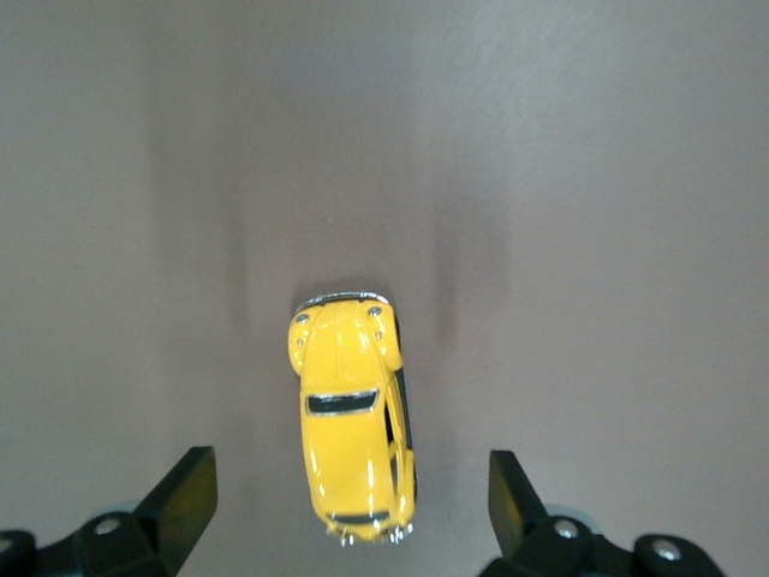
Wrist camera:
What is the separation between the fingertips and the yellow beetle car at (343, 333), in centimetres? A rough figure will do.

5

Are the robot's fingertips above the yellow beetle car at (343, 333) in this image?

no

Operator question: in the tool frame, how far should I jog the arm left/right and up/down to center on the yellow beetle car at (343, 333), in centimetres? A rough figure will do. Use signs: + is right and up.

-1, 4

